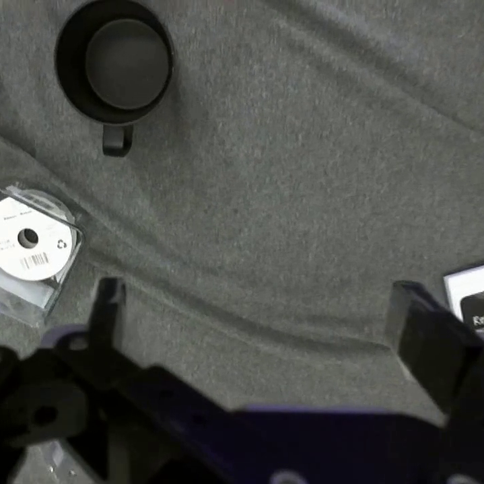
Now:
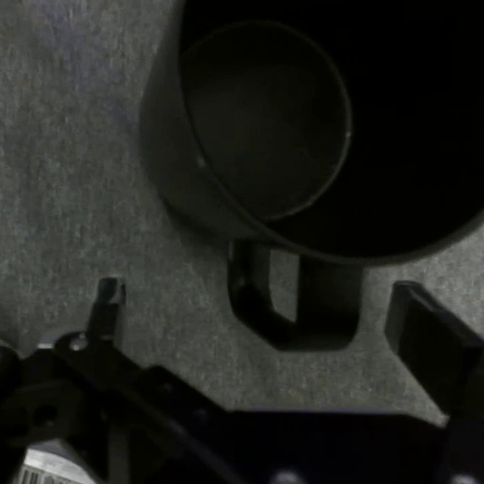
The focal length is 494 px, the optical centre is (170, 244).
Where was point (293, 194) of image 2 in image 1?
[144, 98]
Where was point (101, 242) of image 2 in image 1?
[70, 113]
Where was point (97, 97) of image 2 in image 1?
hidden
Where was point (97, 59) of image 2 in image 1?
hidden
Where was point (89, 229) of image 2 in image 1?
[65, 107]
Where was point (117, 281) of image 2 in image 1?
on the gripper
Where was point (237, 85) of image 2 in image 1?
[120, 48]
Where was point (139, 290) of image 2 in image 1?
[87, 136]
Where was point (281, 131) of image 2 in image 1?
[139, 69]
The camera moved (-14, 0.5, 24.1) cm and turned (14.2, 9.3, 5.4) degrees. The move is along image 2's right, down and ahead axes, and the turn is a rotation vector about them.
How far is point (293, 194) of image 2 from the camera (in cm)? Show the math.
Match in image 1: (144, 98)
Lens distortion: small
With the camera's turn undone = (144, 98) rotated by (-14.2, -9.3, -5.4) degrees = (57, 229)
Disparity in x = 57 - 293 = -236 px
Pixels from centre = 57 - 170 = -113 px
Depth = (focal length * move right - pixels from centre * move ahead) / disparity = (494 * (-14) - (-113) * 24.1) / (-236) = (-6916 - (-2723.3)) / (-236) = -4192.7 / (-236) = 17.8 cm
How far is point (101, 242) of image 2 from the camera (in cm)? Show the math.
Match in image 1: (70, 113)
Lens distortion: small
With the camera's turn undone = (70, 113) rotated by (-14.2, -9.3, -5.4) degrees = (-19, 249)
Disparity in x = -19 - 101 = -120 px
Pixels from centre = -19 - 170 = -189 px
Depth = (focal length * move right - pixels from centre * move ahead) / disparity = (494 * (-14) - (-189) * 24.1) / (-120) = (-6916 - (-4554.9)) / (-120) = -2361.1 / (-120) = 19.7 cm
